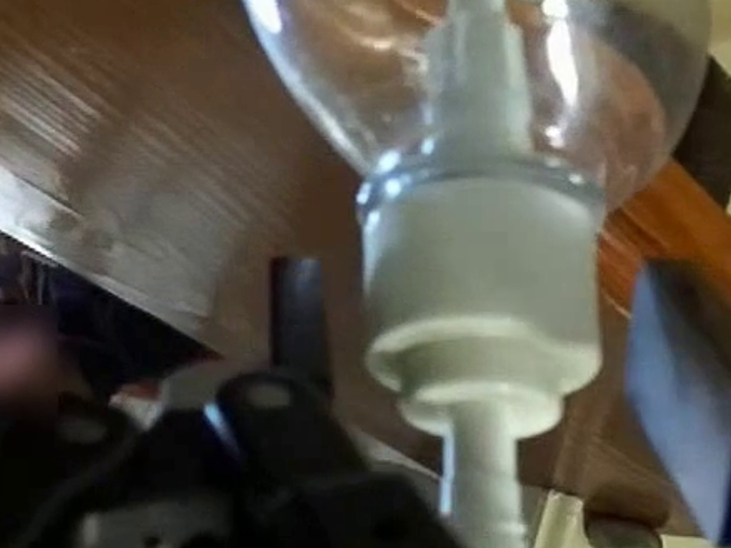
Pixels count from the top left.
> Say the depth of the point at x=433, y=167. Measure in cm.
approximately 16.5 centimetres
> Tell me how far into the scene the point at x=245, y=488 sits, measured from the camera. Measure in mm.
approximately 116 millimetres
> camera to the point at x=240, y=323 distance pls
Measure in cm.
approximately 49.3 centimetres
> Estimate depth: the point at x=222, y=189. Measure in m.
approximately 0.350 metres
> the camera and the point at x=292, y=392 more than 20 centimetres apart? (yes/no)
no
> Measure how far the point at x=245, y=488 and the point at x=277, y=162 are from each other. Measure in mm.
approximately 208 millimetres
